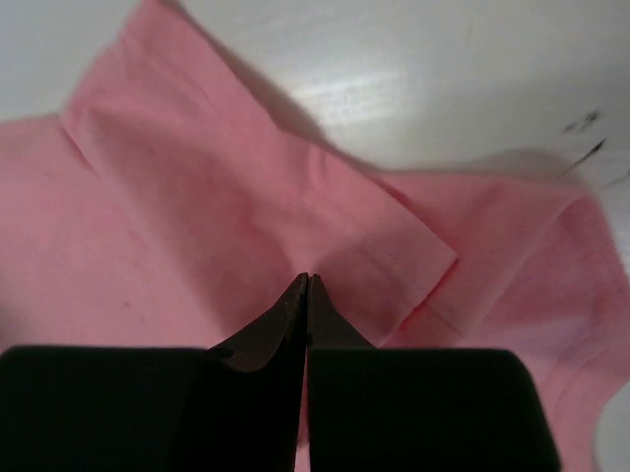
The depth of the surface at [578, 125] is 127 mm.
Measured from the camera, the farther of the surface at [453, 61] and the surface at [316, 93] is the surface at [316, 93].
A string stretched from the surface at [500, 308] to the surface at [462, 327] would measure 17 mm.
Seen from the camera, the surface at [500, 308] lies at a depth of 156 mm.
